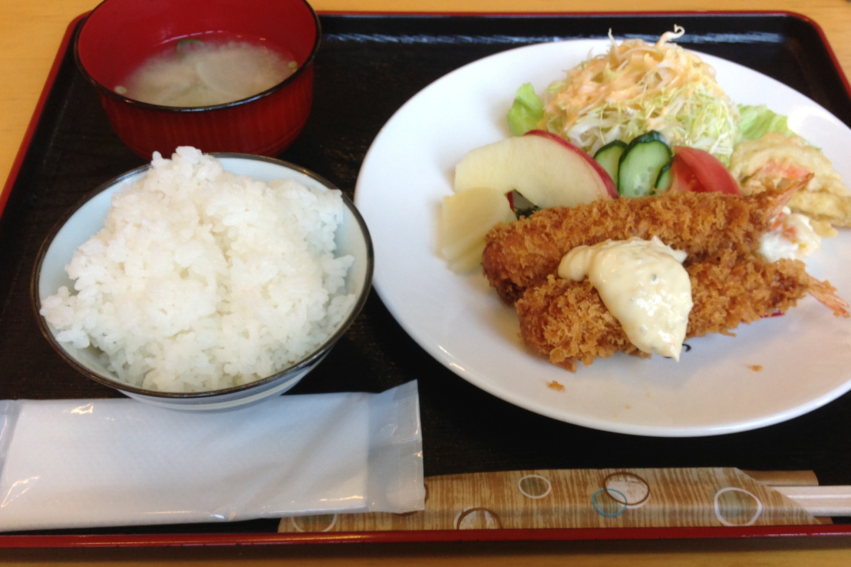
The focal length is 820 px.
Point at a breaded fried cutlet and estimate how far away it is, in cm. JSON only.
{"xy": [714, 307], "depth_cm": 31.6}
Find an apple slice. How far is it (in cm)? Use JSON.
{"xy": [535, 171], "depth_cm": 37.1}
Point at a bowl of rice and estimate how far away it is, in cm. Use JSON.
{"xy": [205, 279], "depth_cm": 29.0}
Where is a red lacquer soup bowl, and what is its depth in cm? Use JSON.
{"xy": [201, 20], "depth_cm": 39.5}
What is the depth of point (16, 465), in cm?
27.6
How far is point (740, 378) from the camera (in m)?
0.309
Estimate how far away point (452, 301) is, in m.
0.326
